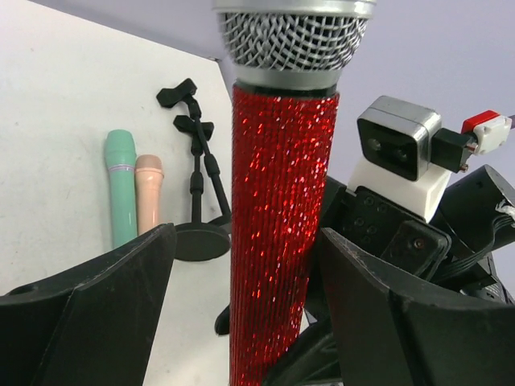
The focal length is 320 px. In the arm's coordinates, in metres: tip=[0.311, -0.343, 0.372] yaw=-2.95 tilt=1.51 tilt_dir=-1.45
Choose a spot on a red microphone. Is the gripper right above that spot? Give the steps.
Red microphone: at (290, 48)
Going straight down, the gripper lands at: (245, 232)
Gap right in the image ≈ -0.051 m (measured in the arm's xy plane; from this camera angle, the point appears right of the landing spot)
Gap up in the image ≈ 0.018 m
Image right, in the arm's axes = (cos(yaw), sin(yaw)) = (cos(-2.95), sin(-2.95)) = (-0.982, -0.190)
Image up, in the arm's axes = (-sin(yaw), cos(yaw)) = (0.190, -0.982)
Move = gap right * image right + gap up * image up = -0.051 * (-0.982, -0.190) + 0.018 * (0.190, -0.982) = (0.054, -0.008) m
Target = tip + move = (0.311, -0.343) + (0.054, -0.008) = (0.365, -0.351) m
Length of the move = sqrt(0.054^2 + (-0.008)^2) = 0.055 m
Lined up (within 0.02 m)? 0.055 >= 0.02, so no
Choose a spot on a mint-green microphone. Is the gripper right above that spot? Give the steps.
Mint-green microphone: at (121, 148)
Going straight down, the gripper lands at: (245, 232)
Gap right in the image ≈ 0.030 m (measured in the arm's xy plane; from this camera angle, the point appears left of the landing spot)
Gap up in the image ≈ 0.255 m
Image right, in the arm's axes = (cos(yaw), sin(yaw)) = (cos(-2.95), sin(-2.95)) = (-0.982, -0.190)
Image up, in the arm's axes = (-sin(yaw), cos(yaw)) = (0.190, -0.982)
Move = gap right * image right + gap up * image up = 0.030 * (-0.982, -0.190) + 0.255 * (0.190, -0.982) = (0.019, -0.256) m
Target = tip + move = (0.311, -0.343) + (0.019, -0.256) = (0.330, -0.599) m
Length of the move = sqrt(0.019^2 + (-0.256)^2) = 0.257 m
Lined up (within 0.02 m)? 0.257 >= 0.02, so no
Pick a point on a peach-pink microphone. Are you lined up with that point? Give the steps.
Peach-pink microphone: at (149, 166)
Going straight down, the gripper lands at: (245, 232)
Gap right in the image ≈ 0.078 m (measured in the arm's xy plane; from this camera angle, the point appears left of the landing spot)
Gap up in the image ≈ 0.245 m
Image right, in the arm's axes = (cos(yaw), sin(yaw)) = (cos(-2.95), sin(-2.95)) = (-0.982, -0.190)
Image up, in the arm's axes = (-sin(yaw), cos(yaw)) = (0.190, -0.982)
Move = gap right * image right + gap up * image up = 0.078 * (-0.982, -0.190) + 0.245 * (0.190, -0.982) = (-0.030, -0.255) m
Target = tip + move = (0.311, -0.343) + (-0.030, -0.255) = (0.281, -0.598) m
Length of the move = sqrt((-0.030)^2 + (-0.255)^2) = 0.257 m
Lined up (within 0.02 m)? 0.257 >= 0.02, so no
